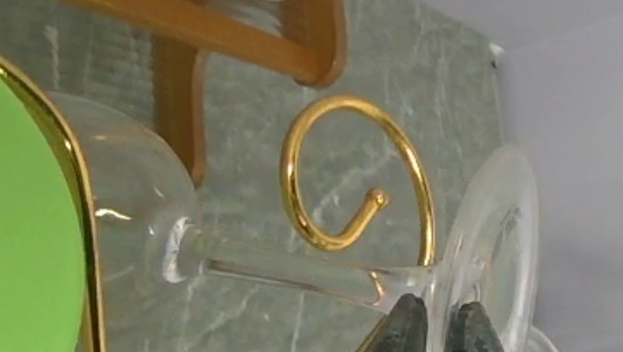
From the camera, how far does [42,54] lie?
0.525m

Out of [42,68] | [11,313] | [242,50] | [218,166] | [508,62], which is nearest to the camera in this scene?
[11,313]

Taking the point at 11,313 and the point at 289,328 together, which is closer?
the point at 11,313

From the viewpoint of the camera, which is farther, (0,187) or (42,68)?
(42,68)

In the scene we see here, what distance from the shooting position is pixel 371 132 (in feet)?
2.498

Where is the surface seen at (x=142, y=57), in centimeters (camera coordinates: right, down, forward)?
(-11.6, -8.4, 57.9)

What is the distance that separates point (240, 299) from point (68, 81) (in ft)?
0.642

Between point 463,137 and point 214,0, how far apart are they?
52.5 cm

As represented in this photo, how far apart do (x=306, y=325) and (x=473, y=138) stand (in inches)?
15.03

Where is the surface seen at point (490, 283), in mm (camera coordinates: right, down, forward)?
(35, 21, 140)

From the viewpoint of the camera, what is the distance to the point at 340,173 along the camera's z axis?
712mm

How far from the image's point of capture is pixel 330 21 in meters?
0.467

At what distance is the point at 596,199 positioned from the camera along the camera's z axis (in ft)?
3.019

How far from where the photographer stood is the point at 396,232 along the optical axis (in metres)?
0.754

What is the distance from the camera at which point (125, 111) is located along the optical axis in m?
0.559

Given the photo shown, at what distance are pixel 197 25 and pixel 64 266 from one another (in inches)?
11.79

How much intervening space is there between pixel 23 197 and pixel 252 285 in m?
0.492

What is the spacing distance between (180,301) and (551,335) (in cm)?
57.5

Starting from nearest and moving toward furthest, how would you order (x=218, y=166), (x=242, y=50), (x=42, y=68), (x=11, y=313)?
(x=11, y=313)
(x=242, y=50)
(x=42, y=68)
(x=218, y=166)

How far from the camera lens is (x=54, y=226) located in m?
0.123

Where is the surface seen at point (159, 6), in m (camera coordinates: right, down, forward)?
(-0.071, -0.083, 0.394)

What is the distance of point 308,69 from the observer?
0.460 metres
